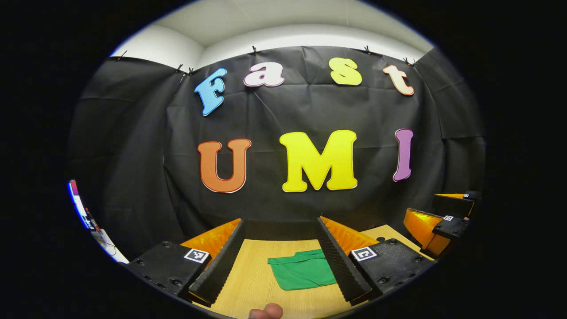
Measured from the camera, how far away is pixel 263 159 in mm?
561

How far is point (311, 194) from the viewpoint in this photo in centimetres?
56.3

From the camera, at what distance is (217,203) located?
1.997 feet

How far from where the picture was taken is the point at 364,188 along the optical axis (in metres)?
0.518

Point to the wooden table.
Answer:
[248,274]

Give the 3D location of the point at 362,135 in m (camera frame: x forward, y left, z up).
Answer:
(0.505, -0.337, 0.129)

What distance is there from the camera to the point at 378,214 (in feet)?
1.782

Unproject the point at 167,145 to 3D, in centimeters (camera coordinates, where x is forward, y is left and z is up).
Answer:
(63.3, 66.9, 11.4)

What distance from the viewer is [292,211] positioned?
578 mm

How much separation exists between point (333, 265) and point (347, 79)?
2.368 feet

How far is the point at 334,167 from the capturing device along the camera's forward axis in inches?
20.99

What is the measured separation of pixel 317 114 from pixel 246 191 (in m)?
0.468

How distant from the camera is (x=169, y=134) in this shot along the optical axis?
0.635 meters

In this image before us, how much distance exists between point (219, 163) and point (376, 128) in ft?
2.349

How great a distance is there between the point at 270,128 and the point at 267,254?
650 millimetres
